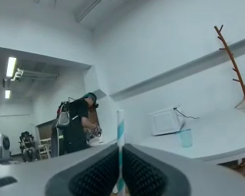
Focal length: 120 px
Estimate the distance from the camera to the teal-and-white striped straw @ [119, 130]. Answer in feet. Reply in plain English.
0.4 ft or so.
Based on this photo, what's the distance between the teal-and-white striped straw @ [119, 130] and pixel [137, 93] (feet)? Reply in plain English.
~6.1 ft
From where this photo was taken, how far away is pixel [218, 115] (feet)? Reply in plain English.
3.6 ft.
